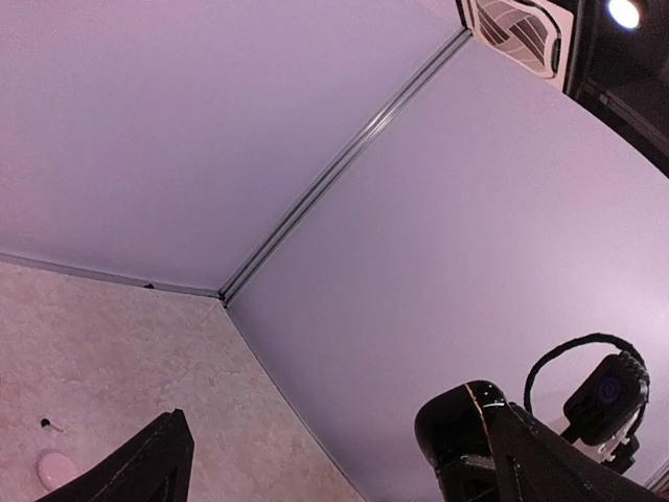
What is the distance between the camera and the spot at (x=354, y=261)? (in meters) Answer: 0.83 meters
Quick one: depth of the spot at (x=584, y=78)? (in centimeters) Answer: 210 centimeters
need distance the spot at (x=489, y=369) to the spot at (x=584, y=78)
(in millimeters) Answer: 2606 millimeters
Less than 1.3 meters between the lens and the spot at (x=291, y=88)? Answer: yes
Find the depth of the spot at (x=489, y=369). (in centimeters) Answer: 66 centimeters
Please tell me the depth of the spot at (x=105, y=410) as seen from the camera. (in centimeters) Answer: 40 centimeters
